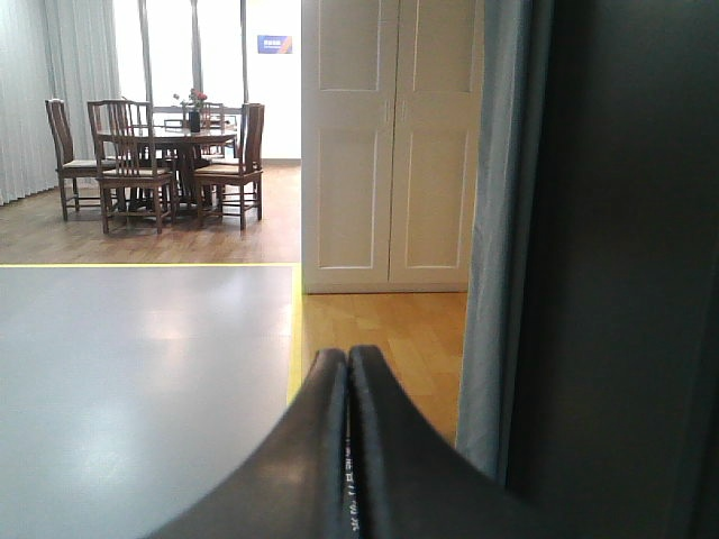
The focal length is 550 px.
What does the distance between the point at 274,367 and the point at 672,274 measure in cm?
170.7

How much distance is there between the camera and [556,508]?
1011 millimetres

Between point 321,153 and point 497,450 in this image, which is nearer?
point 497,450

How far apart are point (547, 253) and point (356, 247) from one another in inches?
71.87

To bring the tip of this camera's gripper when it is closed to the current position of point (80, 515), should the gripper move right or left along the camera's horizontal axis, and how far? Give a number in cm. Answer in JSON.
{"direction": "left", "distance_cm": 71.0}

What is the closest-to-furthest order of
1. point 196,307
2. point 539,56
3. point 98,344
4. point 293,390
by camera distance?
point 539,56
point 293,390
point 98,344
point 196,307

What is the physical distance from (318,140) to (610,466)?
82.68 inches

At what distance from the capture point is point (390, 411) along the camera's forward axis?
0.287ft

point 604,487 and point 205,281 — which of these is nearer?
point 604,487

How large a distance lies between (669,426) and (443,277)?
222.6 centimetres

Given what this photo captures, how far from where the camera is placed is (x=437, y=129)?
270.5cm

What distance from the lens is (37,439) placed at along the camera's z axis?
175.5cm

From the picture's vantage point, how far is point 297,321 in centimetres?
259.0

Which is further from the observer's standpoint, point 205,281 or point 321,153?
point 205,281

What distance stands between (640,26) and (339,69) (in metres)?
1.977

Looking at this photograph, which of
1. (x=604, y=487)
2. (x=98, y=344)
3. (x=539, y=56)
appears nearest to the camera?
(x=604, y=487)

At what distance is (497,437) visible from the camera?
1.206m

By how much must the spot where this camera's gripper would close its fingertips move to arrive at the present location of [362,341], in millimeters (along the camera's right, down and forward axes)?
(47, 383, 2251)

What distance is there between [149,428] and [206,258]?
1839 mm

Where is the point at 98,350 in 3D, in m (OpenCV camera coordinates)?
(-1.075, 0.445, 2.347)

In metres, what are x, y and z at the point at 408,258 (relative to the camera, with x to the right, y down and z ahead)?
(0.298, 0.066, 2.865)

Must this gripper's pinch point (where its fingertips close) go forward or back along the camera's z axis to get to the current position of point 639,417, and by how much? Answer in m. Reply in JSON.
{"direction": "forward", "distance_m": 0.637}

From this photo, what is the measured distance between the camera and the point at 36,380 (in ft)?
6.943

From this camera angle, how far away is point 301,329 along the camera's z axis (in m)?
2.508

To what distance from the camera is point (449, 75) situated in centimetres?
264.5

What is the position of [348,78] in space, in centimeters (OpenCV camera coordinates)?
(-1.2, -79.7, 260.8)

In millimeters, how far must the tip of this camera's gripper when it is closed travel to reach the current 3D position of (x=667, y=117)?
727
